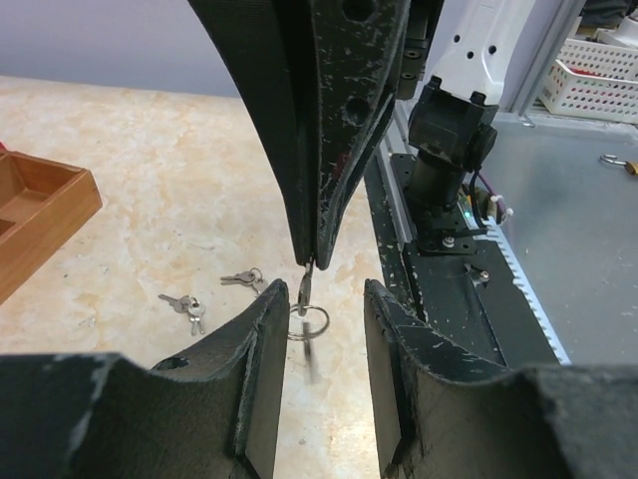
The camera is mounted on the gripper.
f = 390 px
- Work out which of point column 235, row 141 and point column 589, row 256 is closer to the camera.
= point column 589, row 256
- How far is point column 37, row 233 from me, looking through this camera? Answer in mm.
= 345
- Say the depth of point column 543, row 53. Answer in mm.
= 673
